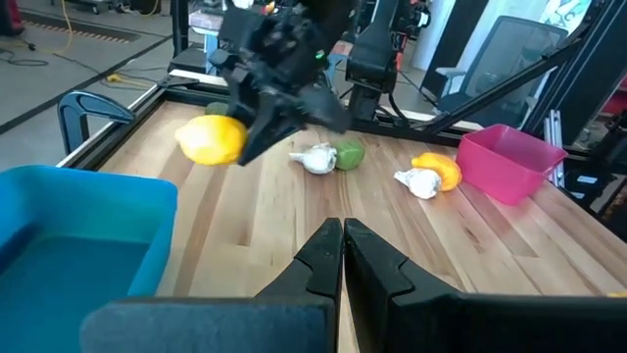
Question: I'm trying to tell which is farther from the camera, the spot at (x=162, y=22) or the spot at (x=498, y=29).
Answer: the spot at (x=162, y=22)

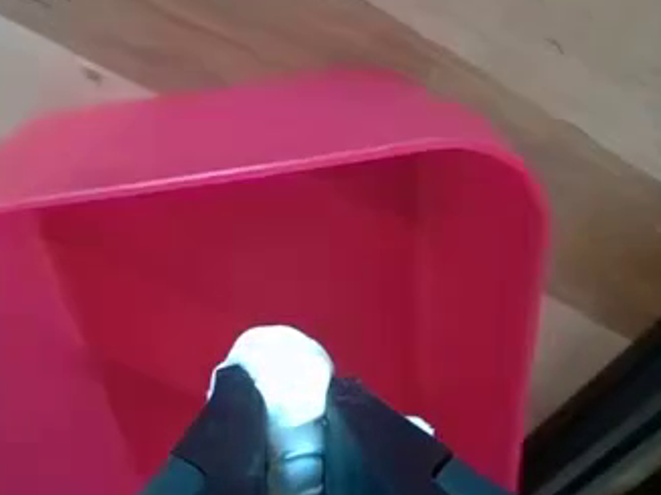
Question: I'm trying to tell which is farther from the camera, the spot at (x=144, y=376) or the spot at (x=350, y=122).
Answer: the spot at (x=144, y=376)

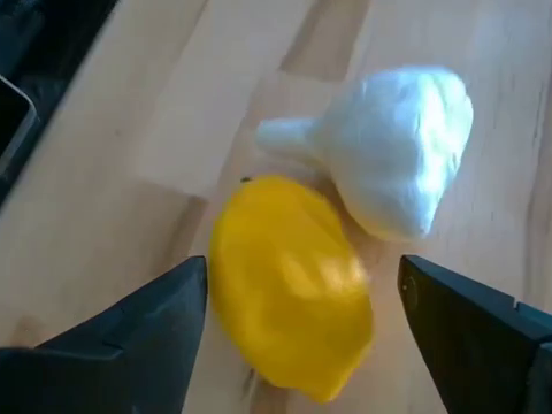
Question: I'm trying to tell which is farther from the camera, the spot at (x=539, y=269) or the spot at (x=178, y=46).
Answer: the spot at (x=178, y=46)

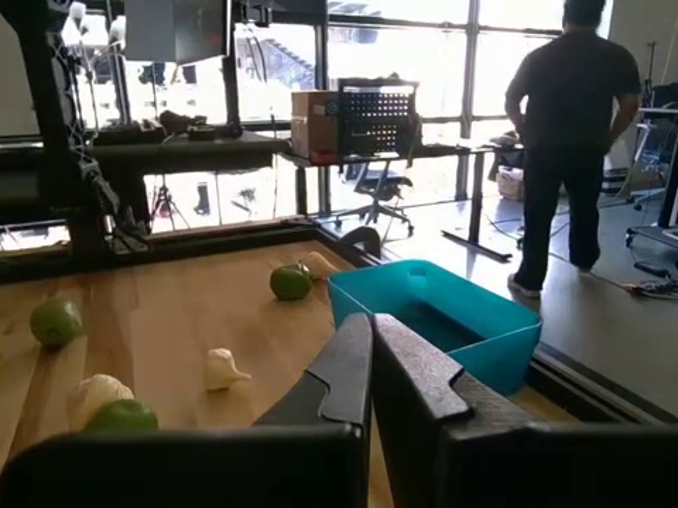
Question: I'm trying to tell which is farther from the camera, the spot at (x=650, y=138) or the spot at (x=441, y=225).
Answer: the spot at (x=650, y=138)

